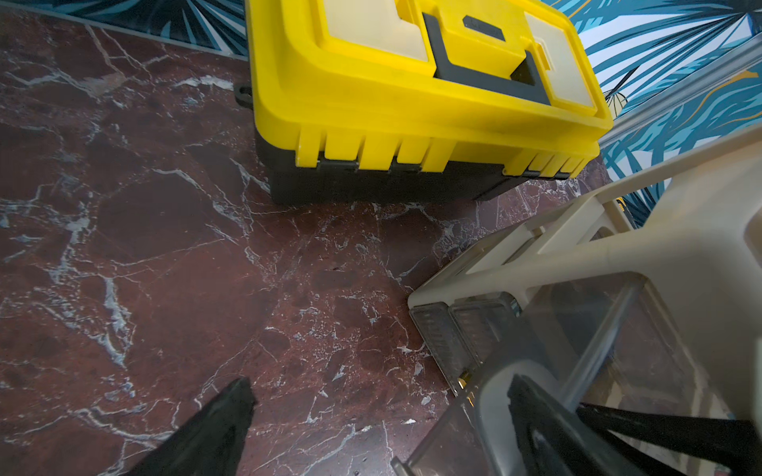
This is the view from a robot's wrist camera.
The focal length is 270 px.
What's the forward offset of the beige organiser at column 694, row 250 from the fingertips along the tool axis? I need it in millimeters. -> 34
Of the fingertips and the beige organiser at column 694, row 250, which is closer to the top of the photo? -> the beige organiser at column 694, row 250
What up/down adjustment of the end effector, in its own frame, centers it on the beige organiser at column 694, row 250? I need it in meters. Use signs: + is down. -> -0.034
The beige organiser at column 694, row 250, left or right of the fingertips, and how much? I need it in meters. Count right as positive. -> +0.130
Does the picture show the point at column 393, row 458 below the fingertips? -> yes
